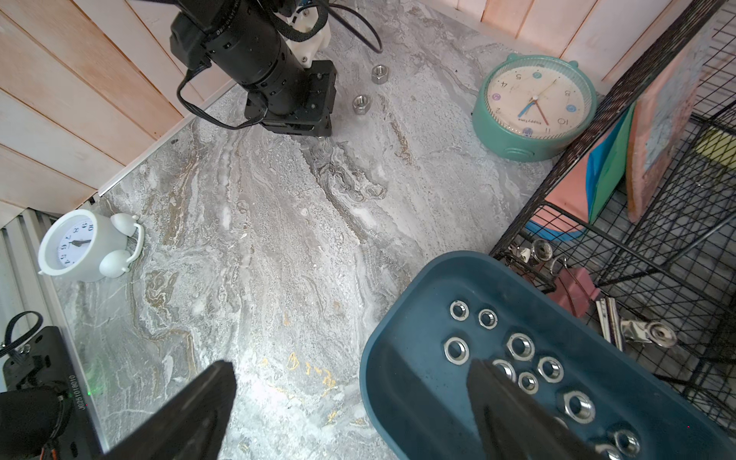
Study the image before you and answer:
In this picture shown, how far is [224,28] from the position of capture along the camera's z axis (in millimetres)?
190

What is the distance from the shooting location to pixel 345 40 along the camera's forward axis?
0.44 m

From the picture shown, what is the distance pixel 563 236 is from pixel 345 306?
0.798 ft

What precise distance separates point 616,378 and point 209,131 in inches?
21.89

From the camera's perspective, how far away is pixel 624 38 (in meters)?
0.32

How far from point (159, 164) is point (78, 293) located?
198 mm

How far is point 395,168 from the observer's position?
1.135 ft

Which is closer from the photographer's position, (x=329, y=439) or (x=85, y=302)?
(x=329, y=439)

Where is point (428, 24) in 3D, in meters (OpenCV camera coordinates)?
(0.123, -0.311, 0.423)

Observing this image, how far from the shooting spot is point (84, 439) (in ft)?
0.92

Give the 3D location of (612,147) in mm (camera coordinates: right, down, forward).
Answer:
(193, -55, 191)

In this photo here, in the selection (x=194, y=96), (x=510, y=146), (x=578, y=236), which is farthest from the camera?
(x=194, y=96)

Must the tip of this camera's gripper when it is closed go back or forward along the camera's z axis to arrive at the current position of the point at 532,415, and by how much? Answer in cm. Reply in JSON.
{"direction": "back", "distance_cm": 3.0}

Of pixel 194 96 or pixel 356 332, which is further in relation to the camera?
pixel 194 96

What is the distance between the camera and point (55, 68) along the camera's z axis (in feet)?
1.09

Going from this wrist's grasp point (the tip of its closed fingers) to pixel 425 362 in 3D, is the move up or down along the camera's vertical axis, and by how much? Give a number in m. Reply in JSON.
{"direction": "down", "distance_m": 0.079}

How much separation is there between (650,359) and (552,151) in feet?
0.69

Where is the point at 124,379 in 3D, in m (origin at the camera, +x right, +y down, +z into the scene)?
(-0.273, 0.170, 0.307)

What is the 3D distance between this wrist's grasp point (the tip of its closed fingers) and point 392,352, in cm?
19.1

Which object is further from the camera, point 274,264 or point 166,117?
point 166,117

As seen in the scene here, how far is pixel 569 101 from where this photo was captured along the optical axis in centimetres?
30.5

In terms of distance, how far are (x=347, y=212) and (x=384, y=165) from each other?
80 millimetres

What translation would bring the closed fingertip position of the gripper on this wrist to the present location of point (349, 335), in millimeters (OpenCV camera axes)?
(-6, 62, 191)

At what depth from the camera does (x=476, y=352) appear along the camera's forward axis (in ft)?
0.85

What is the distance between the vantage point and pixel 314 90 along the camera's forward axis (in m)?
0.27

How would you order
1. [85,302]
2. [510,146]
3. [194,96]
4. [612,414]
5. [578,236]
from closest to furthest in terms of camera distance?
[612,414] < [578,236] < [510,146] < [85,302] < [194,96]

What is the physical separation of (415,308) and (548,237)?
16.1cm
